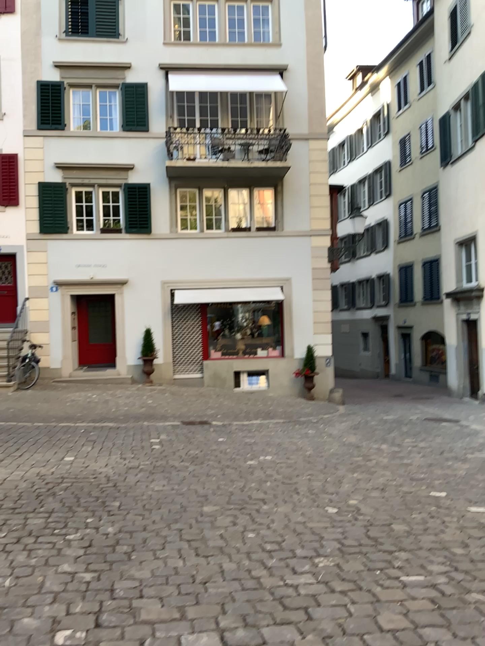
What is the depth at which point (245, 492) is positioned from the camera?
14.2ft

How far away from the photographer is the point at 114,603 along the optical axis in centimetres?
256

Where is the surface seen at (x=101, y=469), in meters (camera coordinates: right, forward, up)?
(-1.30, 4.99, -1.42)

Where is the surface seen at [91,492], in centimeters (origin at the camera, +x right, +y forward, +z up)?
(-120, 430, -141)

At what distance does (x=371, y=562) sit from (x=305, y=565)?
1.23 feet

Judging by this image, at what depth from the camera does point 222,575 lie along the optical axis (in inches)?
113

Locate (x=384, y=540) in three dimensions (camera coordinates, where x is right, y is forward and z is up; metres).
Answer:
(0.89, 3.36, -1.40)

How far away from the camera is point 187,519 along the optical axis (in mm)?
3691

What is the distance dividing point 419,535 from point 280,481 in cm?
142

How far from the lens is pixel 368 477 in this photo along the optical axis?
15.5 ft

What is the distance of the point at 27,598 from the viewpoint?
8.54 ft

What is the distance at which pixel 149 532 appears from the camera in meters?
3.46

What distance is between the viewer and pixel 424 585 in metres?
2.76

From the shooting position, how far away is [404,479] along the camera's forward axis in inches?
183
